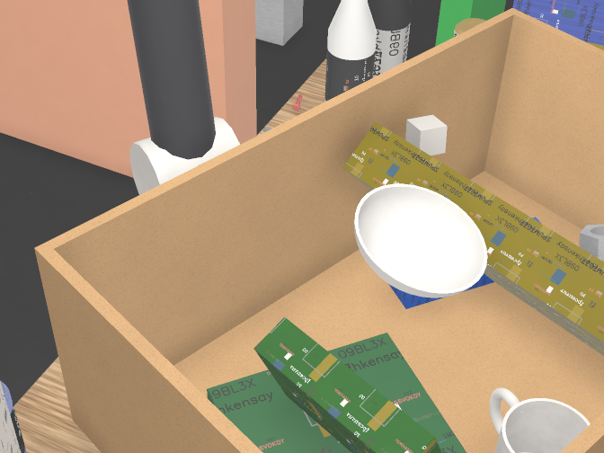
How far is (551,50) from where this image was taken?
3.364 feet

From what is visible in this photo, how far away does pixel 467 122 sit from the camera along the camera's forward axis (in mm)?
1094

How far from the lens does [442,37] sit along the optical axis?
2365 millimetres

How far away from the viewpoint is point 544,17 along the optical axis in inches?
42.86

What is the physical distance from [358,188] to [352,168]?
8.1 centimetres

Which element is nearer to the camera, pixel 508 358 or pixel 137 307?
pixel 137 307

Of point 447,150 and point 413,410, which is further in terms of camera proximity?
point 447,150

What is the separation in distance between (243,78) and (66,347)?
4.853ft

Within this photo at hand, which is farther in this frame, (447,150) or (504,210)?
(447,150)

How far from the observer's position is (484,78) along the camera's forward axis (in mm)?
1069

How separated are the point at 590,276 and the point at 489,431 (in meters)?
0.191

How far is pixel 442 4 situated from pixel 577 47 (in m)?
1.360

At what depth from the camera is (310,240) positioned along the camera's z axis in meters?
0.992

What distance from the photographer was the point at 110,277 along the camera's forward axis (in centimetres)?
80.6

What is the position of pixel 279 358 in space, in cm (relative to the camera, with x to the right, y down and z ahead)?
(-1.7, 10.5, 75.2)

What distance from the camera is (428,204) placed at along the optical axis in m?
0.858

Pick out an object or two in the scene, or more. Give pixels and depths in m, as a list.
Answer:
- mug (534, 423): 0.838 m
- block (427, 134): 0.957 m
- box (532, 258): 0.815 m
- bowl (419, 241): 0.850 m

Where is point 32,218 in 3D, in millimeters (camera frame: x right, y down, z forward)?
(-666, -19, 2338)
